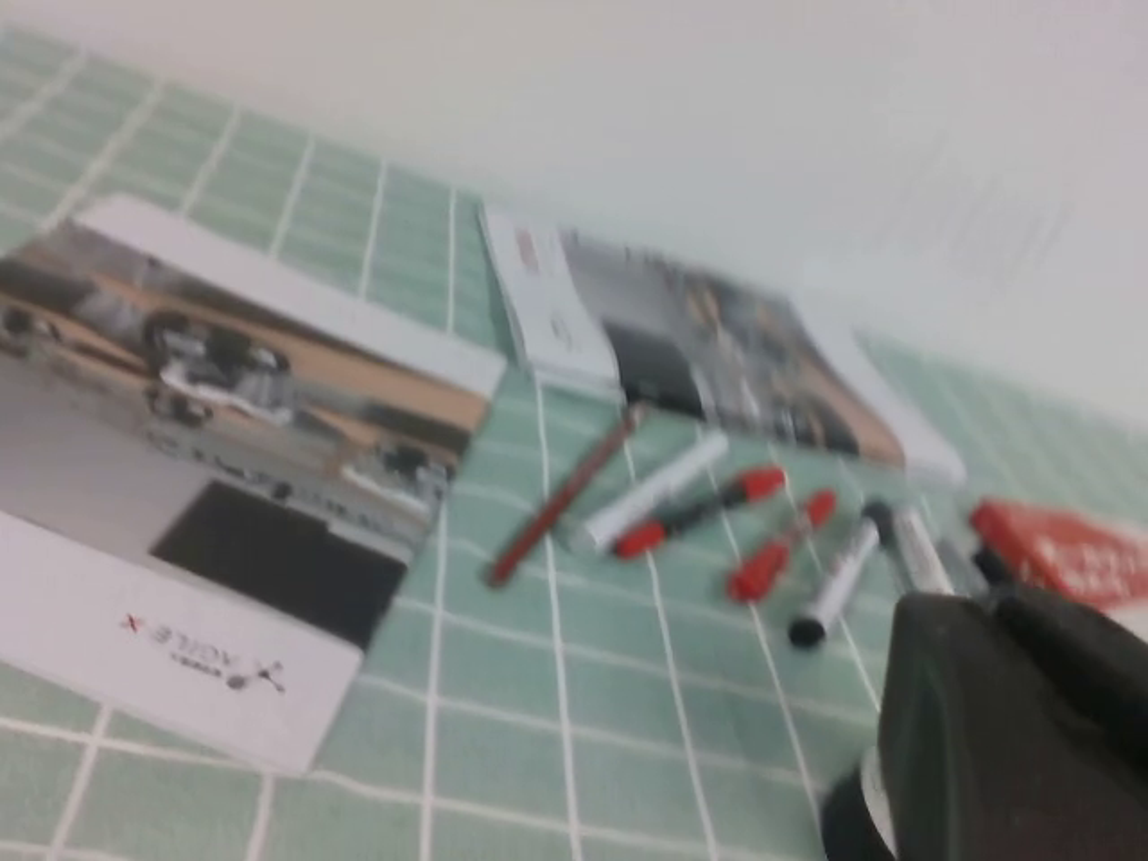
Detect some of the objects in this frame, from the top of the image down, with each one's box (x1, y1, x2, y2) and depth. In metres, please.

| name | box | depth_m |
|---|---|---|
| brown pencil | [486, 402, 648, 587] | 0.525 |
| white marker | [570, 430, 728, 552] | 0.456 |
| red and black marker | [613, 466, 786, 558] | 0.553 |
| red marker | [726, 490, 836, 603] | 0.481 |
| red box | [970, 499, 1148, 628] | 0.610 |
| white and black marker | [789, 500, 895, 649] | 0.462 |
| white and black marker | [891, 506, 954, 596] | 0.543 |

